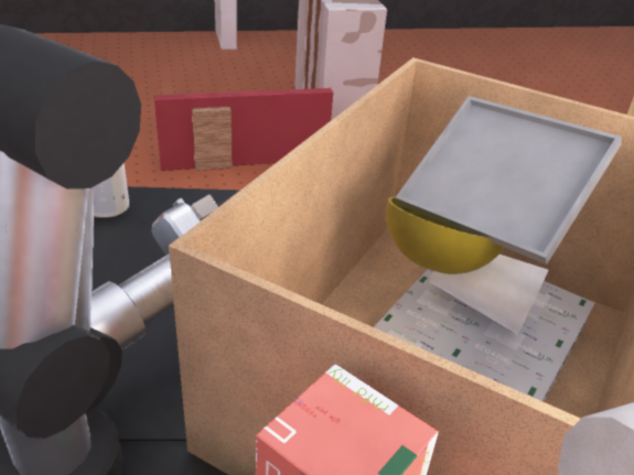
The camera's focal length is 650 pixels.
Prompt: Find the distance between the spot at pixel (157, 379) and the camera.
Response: approximately 60.9 centimetres

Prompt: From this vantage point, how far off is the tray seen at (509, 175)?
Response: approximately 57.7 centimetres

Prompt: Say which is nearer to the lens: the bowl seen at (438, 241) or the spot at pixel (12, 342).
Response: the spot at pixel (12, 342)

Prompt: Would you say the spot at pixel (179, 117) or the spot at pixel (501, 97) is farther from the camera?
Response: the spot at pixel (179, 117)

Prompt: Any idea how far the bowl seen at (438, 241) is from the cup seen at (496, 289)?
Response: approximately 10.4 centimetres

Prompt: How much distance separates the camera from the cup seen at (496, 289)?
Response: approximately 61.2 centimetres

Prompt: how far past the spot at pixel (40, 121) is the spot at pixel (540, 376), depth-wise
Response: approximately 26.9 centimetres

